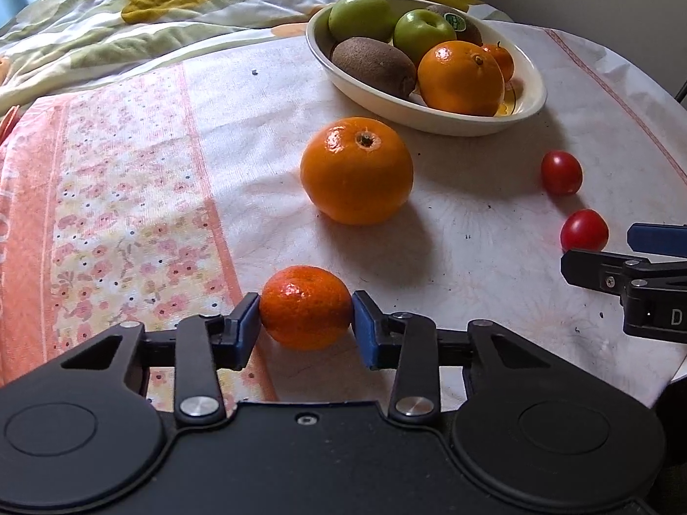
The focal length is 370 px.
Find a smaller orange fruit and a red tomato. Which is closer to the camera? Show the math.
Smaller orange fruit: at (306, 308), depth ≈ 12.9 cm
Red tomato: at (583, 230), depth ≈ 17.1 cm
Depths: 12.9 < 17.1
Closer: smaller orange fruit
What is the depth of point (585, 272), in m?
0.136
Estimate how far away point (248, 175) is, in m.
0.216
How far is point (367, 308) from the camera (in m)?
0.120
